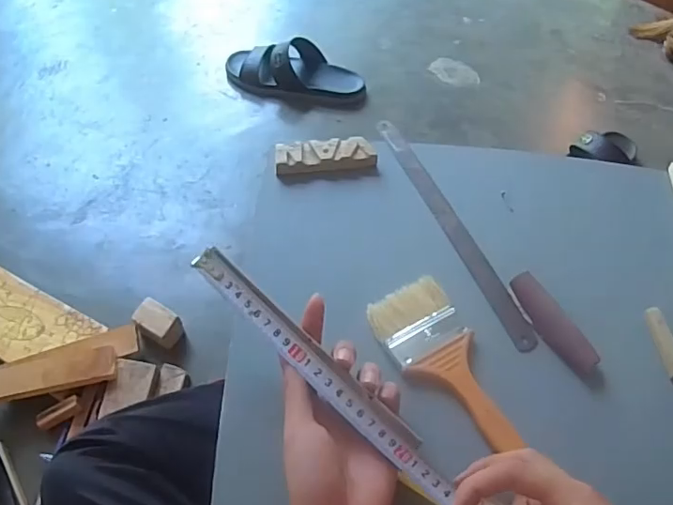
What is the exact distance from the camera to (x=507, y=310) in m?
0.469

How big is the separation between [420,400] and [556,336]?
0.129m

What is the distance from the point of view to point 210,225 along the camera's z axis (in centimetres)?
83.0

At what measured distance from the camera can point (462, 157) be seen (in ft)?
1.947

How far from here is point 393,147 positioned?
59.1cm

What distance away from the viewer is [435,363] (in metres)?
0.431

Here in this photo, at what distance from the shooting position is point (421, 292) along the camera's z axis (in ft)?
1.555

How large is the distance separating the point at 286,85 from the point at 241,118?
9.7 centimetres

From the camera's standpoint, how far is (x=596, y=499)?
29.3cm

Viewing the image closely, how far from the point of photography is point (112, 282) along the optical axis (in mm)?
771

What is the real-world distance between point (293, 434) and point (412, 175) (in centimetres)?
30.3

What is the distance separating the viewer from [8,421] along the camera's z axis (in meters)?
0.631

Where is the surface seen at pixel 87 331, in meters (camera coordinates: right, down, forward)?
(-0.327, 0.089, 0.700)

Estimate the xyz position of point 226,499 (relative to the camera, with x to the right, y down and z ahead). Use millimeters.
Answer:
(-83, 171, 381)

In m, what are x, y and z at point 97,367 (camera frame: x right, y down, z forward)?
(-0.288, 0.125, 0.641)
